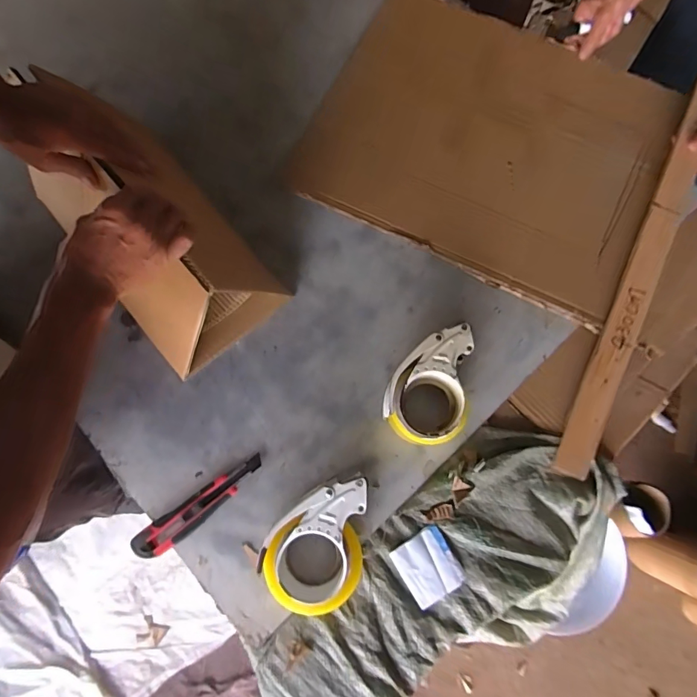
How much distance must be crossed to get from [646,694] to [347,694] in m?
1.19

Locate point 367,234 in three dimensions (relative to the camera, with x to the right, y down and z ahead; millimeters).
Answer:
(29, -172, 653)

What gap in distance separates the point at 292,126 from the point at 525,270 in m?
0.44

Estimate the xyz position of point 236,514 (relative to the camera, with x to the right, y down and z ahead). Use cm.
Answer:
(-14.3, 21.2, 55.3)

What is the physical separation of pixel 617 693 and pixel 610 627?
0.16 m

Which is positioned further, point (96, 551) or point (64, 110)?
point (96, 551)

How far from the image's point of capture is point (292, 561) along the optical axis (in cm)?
53.3

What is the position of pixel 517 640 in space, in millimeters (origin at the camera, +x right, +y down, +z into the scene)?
(307, 530, 789)

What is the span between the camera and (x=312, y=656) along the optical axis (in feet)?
1.70

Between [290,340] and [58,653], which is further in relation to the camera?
[58,653]

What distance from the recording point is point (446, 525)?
55.2 cm

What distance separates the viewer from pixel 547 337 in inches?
24.30

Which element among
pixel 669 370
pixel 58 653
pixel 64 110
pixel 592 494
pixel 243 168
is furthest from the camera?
pixel 58 653

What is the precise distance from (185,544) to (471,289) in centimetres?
51.5

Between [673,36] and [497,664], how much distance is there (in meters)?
1.58

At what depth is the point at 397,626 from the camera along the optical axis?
529mm

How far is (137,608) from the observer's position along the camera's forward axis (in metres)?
1.18

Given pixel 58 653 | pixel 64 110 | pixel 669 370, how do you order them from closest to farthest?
pixel 64 110 < pixel 669 370 < pixel 58 653

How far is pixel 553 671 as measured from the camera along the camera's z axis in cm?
121.3

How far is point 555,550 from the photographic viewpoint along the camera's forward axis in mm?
547

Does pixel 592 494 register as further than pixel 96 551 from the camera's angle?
No

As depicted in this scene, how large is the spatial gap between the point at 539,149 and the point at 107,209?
2.074 feet

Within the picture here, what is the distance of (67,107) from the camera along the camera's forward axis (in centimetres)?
48.9
